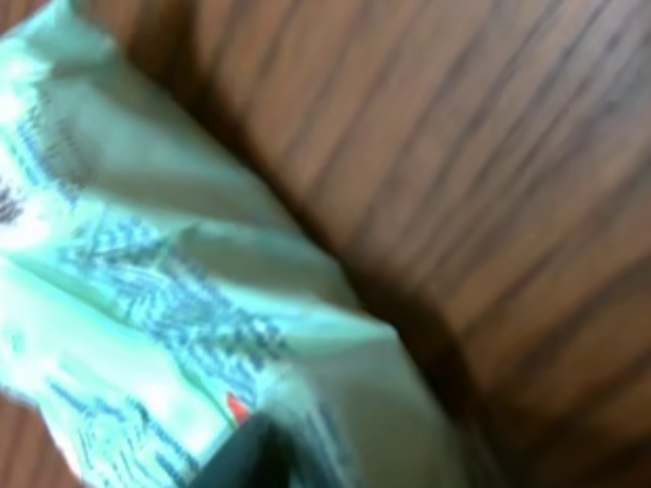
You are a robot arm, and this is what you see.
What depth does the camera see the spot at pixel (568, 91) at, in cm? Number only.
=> 9
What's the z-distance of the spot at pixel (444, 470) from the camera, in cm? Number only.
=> 9
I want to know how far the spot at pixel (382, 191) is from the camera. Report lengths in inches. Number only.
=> 4
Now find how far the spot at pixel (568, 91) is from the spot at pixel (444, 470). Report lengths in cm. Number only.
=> 5
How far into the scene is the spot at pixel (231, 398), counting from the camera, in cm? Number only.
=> 10
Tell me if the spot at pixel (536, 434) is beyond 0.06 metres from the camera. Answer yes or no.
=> Yes
